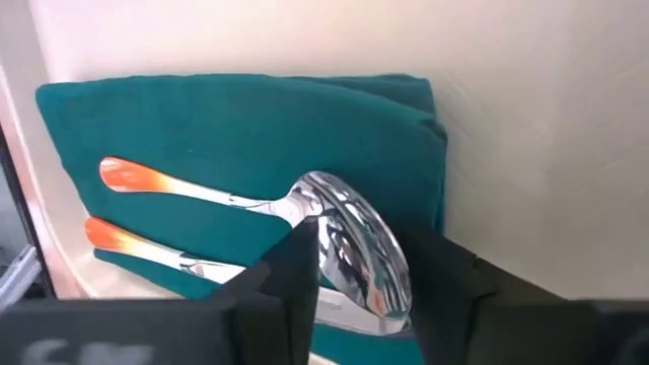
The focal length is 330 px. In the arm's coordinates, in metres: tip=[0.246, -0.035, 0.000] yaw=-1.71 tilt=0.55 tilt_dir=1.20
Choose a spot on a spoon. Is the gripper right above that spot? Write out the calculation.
Spoon: at (350, 248)
Where the gripper would land: (355, 238)
Error right in the image ≈ 0.003 m
Error up in the image ≈ 0.000 m
Image right, in the arm's axes = (cos(yaw), sin(yaw)) = (cos(-1.71), sin(-1.71)) = (-0.139, -0.990)
Image up, in the arm's axes = (-sin(yaw), cos(yaw)) = (0.990, -0.139)
Move = error right × image right + error up × image up = 0.003 × (-0.139, -0.990) + 0.000 × (0.990, -0.139) = (0.000, -0.003) m
New position = tip + move = (0.246, -0.035) + (0.000, -0.003) = (0.246, -0.038) m
Distance to move = √(0.000² + (-0.003)²) = 0.003 m
Lined up (within 0.02 m)? 0.003 < 0.02, so yes
